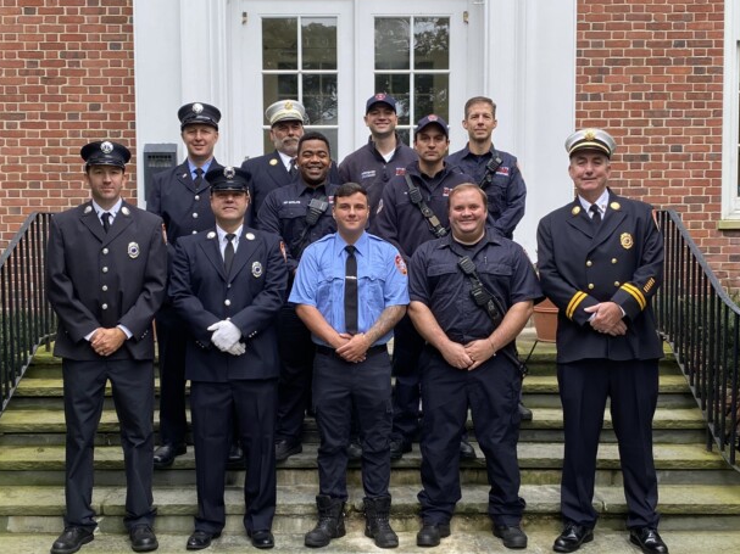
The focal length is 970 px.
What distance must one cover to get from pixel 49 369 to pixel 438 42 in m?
4.12

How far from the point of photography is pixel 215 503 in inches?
194

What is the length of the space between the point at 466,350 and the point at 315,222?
1.22 m

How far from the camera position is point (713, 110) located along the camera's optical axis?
311 inches

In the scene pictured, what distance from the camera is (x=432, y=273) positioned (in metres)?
4.97

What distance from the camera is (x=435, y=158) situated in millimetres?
5402

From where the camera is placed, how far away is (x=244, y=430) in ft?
16.2

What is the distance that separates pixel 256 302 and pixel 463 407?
1189 millimetres

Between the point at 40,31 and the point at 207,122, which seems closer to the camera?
the point at 207,122

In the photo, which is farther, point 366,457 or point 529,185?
point 529,185

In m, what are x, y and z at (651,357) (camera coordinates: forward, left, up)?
(4.91, -1.42, -0.41)

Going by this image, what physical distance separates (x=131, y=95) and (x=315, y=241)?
11.0 ft

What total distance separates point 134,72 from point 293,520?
4169mm

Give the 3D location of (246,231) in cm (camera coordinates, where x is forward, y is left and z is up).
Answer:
(510, 65, 24)

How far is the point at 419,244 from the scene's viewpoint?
546 cm

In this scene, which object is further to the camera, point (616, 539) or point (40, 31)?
point (40, 31)

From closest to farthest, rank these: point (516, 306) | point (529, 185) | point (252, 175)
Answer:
point (516, 306), point (252, 175), point (529, 185)

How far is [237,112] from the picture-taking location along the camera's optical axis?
8.06 metres

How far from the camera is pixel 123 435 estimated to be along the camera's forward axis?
494 centimetres

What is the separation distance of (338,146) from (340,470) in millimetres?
3840

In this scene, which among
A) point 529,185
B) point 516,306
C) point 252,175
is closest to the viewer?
point 516,306

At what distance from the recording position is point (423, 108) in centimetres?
817

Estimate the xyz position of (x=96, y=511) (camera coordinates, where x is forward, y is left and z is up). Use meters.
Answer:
(5.14, 1.47, -1.26)
